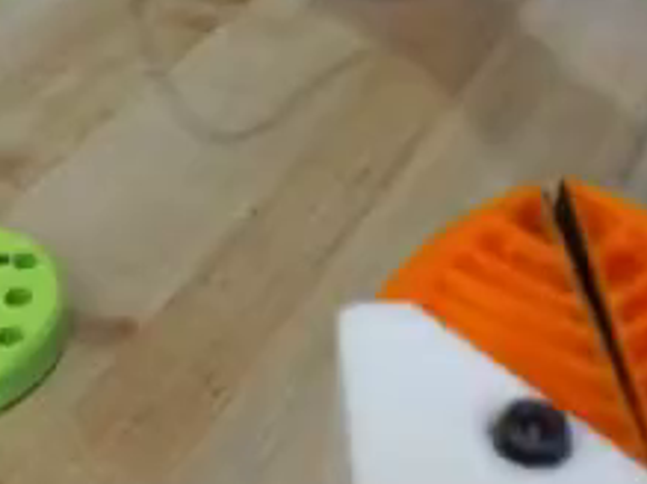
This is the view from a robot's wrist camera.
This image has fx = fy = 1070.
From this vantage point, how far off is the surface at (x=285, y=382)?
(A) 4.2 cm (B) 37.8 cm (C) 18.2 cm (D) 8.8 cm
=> (B)
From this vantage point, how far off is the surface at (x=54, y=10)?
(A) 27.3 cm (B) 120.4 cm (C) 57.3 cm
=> (C)
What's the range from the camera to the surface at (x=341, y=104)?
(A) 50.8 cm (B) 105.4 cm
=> (A)
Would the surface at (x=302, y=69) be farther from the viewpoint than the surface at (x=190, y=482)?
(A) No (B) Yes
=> (B)
